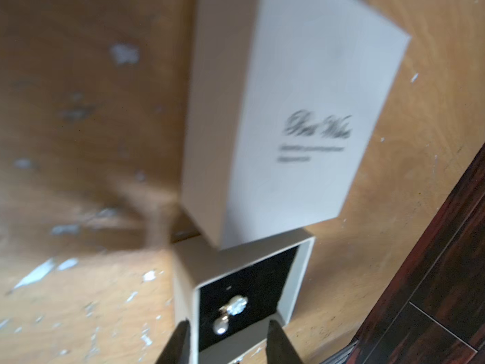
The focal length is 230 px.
Q1. How far forward along the gripper's axis does the small white box at (296, 59) sit relative to the gripper's fingertips? Measure in cm. Leave out the unit.
A1. 1.4

Q2. To center the small white box at (296, 59) on the gripper's axis, what sideways and vertical motion is required? Measure in cm. Leave out the unit. Count right and down as positive.
A2. 2.2, -9.2

